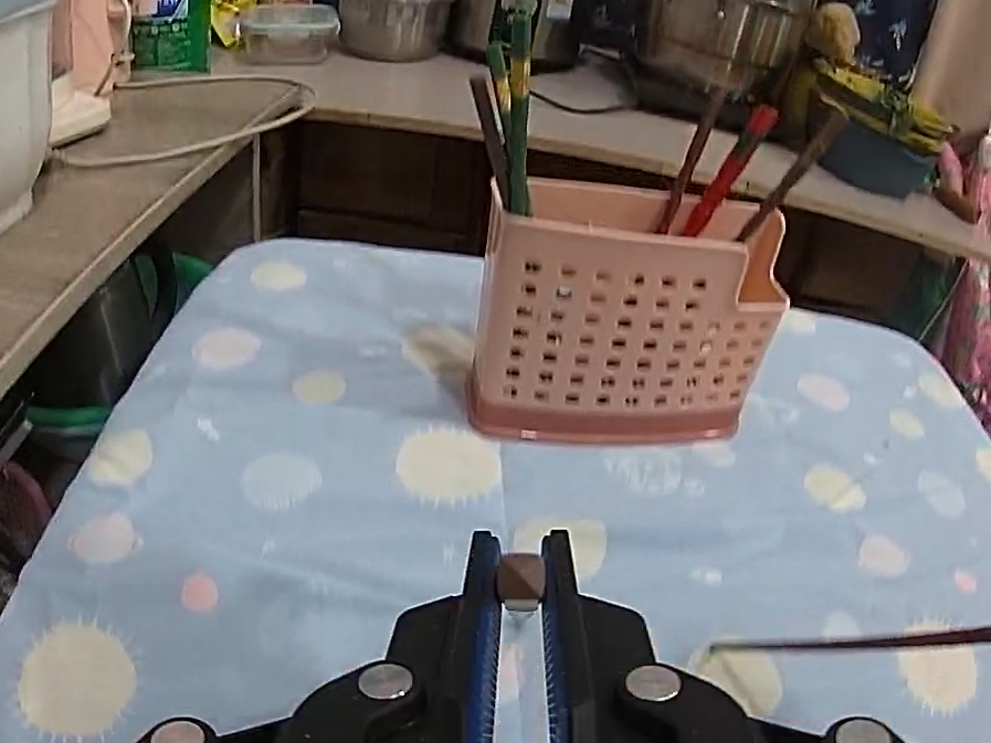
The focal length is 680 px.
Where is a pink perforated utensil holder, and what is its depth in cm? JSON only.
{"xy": [613, 331], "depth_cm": 38.0}
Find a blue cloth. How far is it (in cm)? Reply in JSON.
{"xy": [294, 481], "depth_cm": 36.2}
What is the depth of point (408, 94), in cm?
84.7
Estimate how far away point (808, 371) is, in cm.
53.5
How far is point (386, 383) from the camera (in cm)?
44.1
